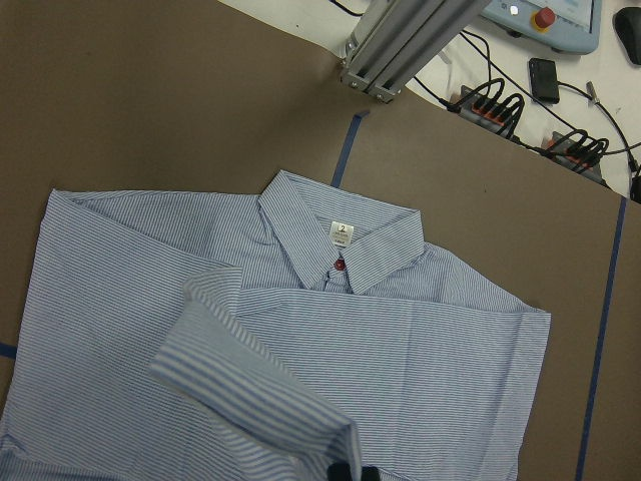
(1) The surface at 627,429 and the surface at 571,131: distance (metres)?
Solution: 0.457 metres.
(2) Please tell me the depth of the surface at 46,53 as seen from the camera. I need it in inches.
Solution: 17.4 inches.
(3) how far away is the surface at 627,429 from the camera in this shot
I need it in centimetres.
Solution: 59.1 centimetres.
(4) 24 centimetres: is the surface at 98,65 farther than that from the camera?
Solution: Yes.
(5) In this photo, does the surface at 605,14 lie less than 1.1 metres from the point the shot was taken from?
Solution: Yes.
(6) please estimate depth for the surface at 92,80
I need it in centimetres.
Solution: 45.1 centimetres.
